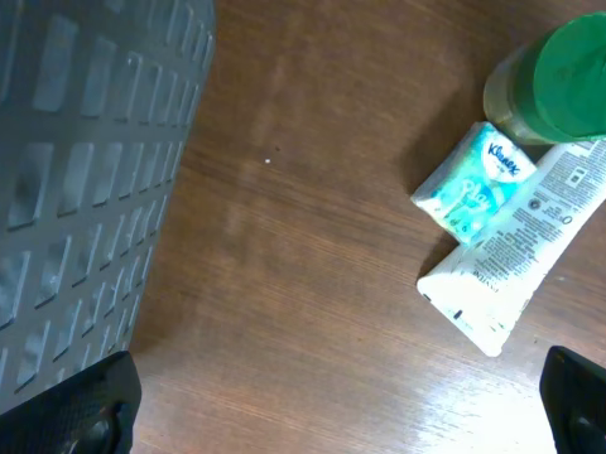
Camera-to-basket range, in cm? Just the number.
13.1

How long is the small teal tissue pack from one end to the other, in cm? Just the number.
7.4

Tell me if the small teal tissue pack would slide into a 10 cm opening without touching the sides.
yes

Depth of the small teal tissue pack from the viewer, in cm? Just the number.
27.8

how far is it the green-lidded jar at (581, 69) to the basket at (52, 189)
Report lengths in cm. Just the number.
24.7

